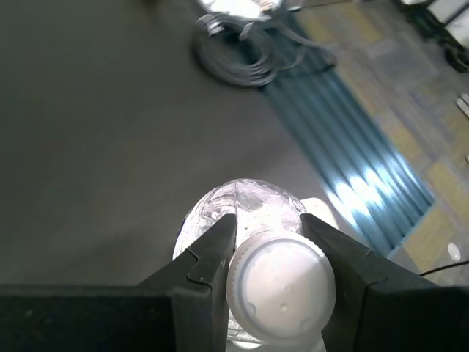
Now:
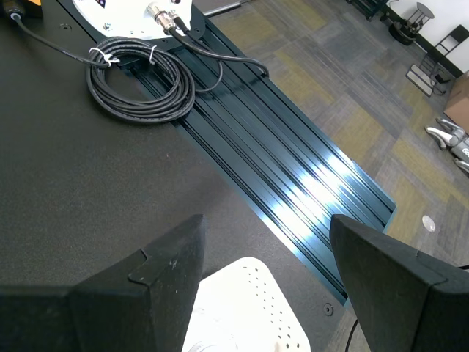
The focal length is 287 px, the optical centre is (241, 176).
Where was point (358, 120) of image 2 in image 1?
[398, 137]
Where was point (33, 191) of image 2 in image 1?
[148, 118]
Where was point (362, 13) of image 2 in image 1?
[419, 34]
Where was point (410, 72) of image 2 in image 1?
[459, 100]
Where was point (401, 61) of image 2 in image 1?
[451, 87]
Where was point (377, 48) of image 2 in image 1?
[429, 71]
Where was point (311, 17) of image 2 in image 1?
[367, 30]
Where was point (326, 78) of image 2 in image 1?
[373, 92]
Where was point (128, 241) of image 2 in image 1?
[215, 173]
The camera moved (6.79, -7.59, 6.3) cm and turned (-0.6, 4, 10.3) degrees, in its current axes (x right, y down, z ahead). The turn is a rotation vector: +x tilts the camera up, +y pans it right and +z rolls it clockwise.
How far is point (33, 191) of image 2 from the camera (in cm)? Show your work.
In image 1: (148, 118)
Lens distortion: small
Without the rotation = (148, 118) rotated by (0.6, -4, -10.3) degrees = (116, 133)
Parallax in x = 116 - 33 = 83 px
Pixels from centre = 116 - 241 = -125 px
Depth = (focal length · move right - pixels from centre · move ahead) / parallax = (287 · 6.79 - (-125) · 6.3) / 83 = (1948.73 - (-787.5)) / 83 = 2736.23 / 83 = 33.0 cm
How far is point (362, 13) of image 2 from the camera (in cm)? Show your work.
In image 1: (419, 34)
Lens distortion: small
Without the rotation = (419, 34) rotated by (0.6, -4, -10.3) degrees = (366, 9)
Parallax in x = 366 - 362 = 4 px, too small to triangulate
Depth by eye ≈ 271.1 cm
